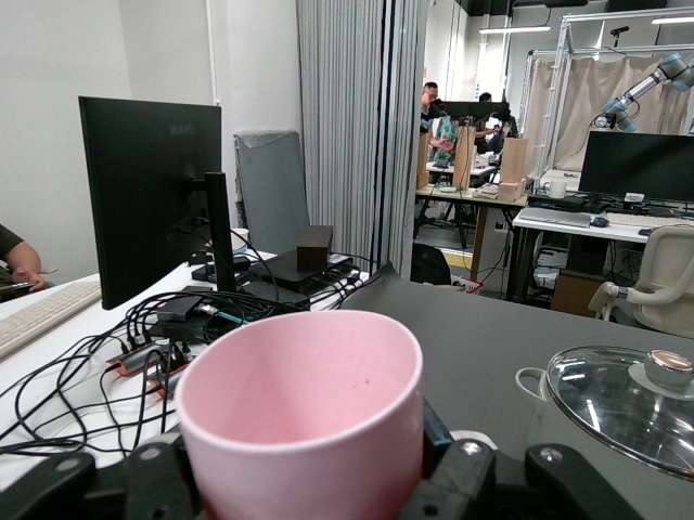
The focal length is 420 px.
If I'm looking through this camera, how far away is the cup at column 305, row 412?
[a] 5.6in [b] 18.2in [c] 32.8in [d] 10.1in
[a] 5.6in
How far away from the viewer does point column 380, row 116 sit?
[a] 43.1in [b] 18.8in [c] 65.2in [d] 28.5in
[a] 43.1in
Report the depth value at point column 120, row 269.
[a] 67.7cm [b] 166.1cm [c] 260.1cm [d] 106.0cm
[a] 67.7cm
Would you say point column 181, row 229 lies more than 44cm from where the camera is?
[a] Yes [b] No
[a] Yes
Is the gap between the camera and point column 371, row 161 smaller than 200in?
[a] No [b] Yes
[b] Yes
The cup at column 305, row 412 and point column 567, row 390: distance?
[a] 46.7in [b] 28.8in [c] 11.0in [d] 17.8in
[d] 17.8in
